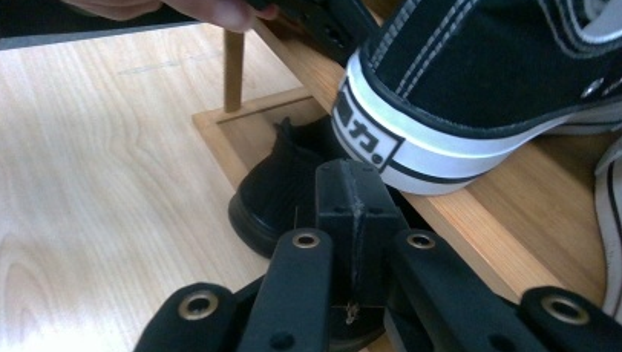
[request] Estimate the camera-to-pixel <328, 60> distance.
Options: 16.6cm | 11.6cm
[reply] 16.6cm
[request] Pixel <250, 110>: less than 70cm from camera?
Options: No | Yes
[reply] Yes
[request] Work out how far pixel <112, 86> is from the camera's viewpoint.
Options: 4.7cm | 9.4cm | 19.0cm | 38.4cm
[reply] 38.4cm
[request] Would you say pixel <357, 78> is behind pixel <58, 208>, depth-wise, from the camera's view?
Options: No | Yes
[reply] No
